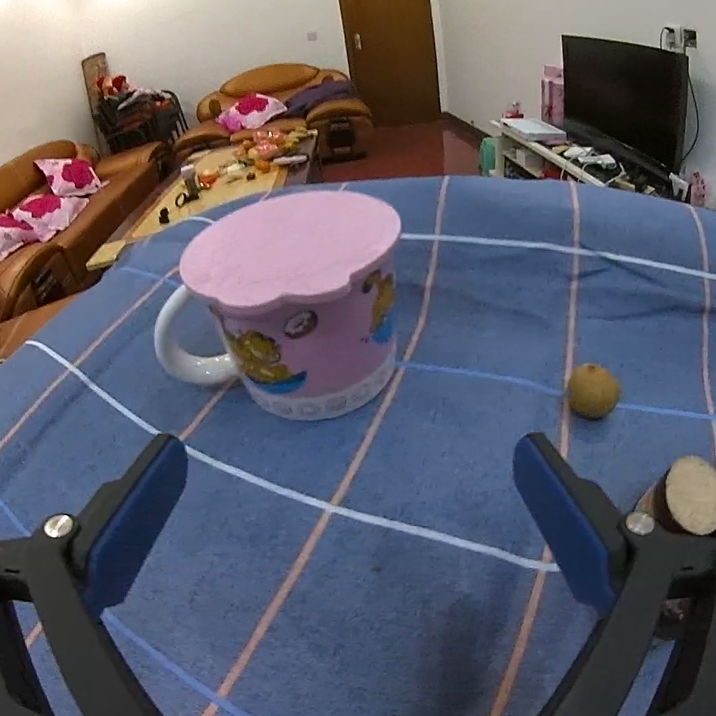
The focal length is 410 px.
Tell me how wide the lidded pink mug is. In millimetres, please.

81

Longest side of the lidded pink mug — how long? In millimetres, please.

118

Could you estimate how far the lidded pink mug is from the camera? In millimetres, please.

151

